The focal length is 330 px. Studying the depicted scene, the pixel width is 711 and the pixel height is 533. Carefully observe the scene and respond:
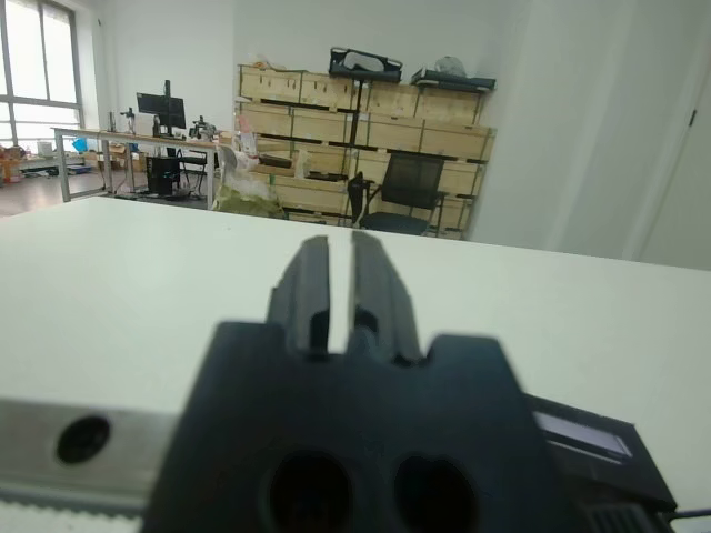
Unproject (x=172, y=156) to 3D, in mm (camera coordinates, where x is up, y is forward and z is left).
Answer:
(1129, 3270, 1662)

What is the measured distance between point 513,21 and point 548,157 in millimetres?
956

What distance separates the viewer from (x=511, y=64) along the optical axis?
2.128 meters

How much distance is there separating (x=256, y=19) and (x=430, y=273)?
3.076 meters

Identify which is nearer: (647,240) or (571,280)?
(571,280)

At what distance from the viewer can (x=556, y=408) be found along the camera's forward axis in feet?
0.605

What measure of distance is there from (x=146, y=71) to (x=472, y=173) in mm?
3523

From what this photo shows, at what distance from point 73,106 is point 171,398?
18.191 ft

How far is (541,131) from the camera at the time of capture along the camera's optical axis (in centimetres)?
211.5

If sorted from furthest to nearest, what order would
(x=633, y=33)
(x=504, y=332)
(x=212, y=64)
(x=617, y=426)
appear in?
(x=212, y=64), (x=633, y=33), (x=504, y=332), (x=617, y=426)

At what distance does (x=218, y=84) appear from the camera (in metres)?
3.431

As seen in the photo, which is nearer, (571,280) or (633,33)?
(571,280)

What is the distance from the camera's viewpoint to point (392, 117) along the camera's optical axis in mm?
2466

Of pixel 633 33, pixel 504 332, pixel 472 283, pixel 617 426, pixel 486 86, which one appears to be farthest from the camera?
pixel 486 86

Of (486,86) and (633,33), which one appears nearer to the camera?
(633,33)

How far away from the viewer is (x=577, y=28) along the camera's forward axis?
191.1 cm

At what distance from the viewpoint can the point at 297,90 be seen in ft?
8.121

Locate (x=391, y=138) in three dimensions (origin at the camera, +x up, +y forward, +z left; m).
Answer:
(1.002, 2.509, -0.402)

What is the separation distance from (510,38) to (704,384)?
8.809 ft

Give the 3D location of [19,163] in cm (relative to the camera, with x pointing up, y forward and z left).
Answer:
(110.3, 333.9, 335.0)

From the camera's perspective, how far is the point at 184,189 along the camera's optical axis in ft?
11.429

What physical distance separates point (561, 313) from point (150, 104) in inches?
140.16

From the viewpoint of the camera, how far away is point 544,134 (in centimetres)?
211.2
